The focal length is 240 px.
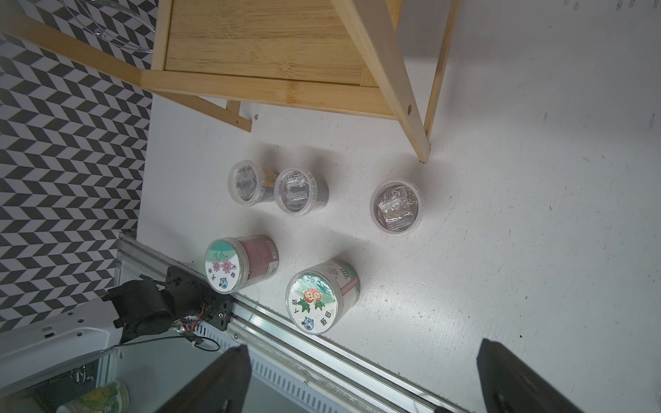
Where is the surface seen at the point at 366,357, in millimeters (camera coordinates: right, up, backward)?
(59, -225, -367)

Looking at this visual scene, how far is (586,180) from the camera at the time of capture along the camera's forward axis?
0.26 m

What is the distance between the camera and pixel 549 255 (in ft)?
0.89

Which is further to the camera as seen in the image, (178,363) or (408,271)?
(178,363)

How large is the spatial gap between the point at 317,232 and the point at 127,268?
20.77 inches

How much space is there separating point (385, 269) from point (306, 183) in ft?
0.56

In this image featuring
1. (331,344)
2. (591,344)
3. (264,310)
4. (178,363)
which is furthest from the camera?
(178,363)

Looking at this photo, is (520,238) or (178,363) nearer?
(520,238)

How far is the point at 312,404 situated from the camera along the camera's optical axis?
1.317 ft

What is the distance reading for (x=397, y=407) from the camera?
343 millimetres

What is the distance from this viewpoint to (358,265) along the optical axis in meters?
0.38

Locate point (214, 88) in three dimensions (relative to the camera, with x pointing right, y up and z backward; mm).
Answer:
(-121, 116, -270)

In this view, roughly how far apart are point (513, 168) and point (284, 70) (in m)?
0.29

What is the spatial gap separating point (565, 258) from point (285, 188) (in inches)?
14.67

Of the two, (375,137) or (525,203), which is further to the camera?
(375,137)

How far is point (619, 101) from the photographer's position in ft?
0.81

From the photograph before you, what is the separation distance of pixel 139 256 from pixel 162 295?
0.22 m

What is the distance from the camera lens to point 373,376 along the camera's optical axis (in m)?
0.36

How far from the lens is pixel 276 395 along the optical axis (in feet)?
1.43

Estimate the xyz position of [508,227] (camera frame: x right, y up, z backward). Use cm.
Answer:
(22.9, -2.4, -29.0)

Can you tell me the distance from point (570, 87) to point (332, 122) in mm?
308

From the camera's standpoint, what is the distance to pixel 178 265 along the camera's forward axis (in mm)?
549

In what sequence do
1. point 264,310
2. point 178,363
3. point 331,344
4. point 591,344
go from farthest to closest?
point 178,363 → point 264,310 → point 331,344 → point 591,344
